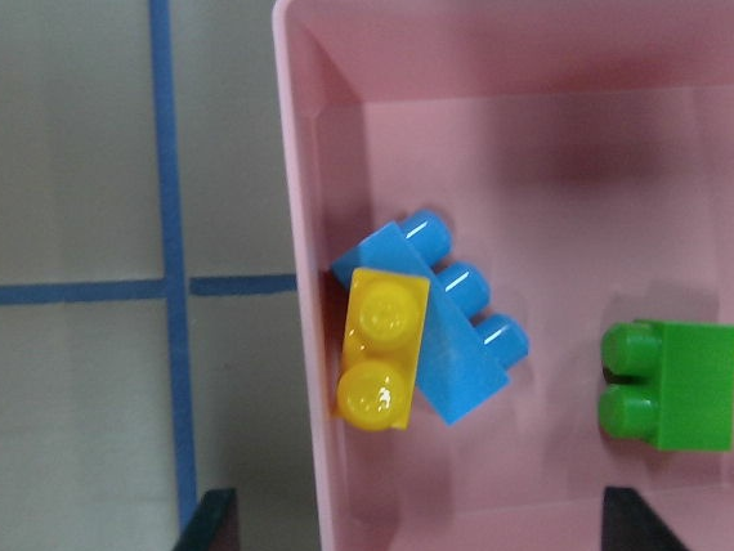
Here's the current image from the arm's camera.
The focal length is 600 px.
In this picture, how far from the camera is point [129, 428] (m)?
0.303 m
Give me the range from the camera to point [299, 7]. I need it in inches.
8.5 in
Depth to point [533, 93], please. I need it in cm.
31.9 cm
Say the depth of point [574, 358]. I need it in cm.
31.5 cm
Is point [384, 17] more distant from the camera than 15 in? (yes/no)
No
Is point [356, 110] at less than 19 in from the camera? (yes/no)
Yes
